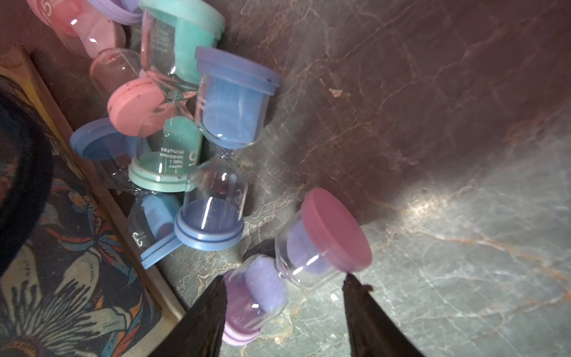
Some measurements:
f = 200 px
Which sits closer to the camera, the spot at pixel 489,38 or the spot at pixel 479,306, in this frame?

The spot at pixel 489,38.

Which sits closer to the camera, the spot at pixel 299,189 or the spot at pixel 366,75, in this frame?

The spot at pixel 366,75.

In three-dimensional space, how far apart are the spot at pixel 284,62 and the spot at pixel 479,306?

0.168 m.

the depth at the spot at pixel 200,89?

0.102 m.

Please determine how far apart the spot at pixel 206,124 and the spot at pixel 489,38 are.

0.136 m.

